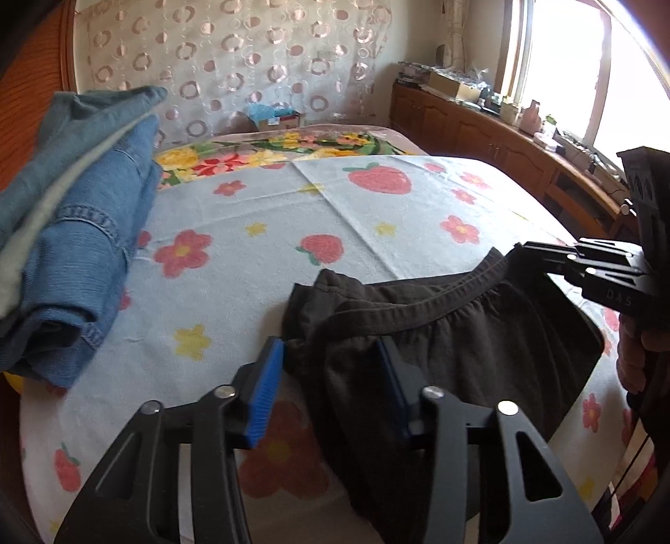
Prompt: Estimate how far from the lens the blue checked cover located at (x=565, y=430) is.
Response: Blue checked cover not visible.

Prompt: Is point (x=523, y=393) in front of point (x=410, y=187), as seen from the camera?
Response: Yep.

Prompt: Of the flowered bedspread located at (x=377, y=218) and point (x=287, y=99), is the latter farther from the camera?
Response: Yep.

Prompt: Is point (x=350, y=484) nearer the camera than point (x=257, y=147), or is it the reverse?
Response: Point (x=350, y=484).

